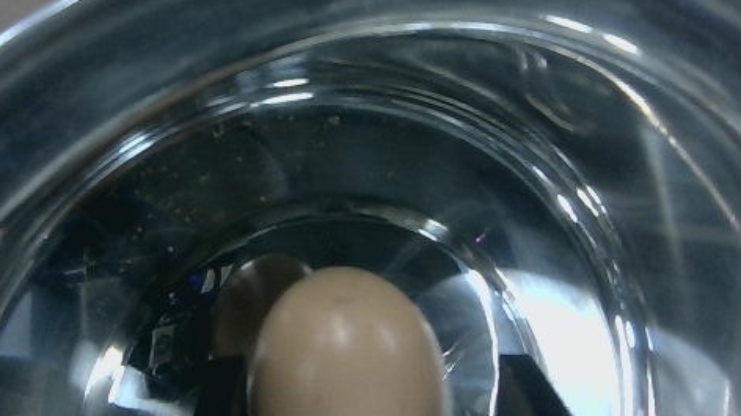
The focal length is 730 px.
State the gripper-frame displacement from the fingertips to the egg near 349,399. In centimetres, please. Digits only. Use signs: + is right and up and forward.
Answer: -0.4, -0.1, 0.0
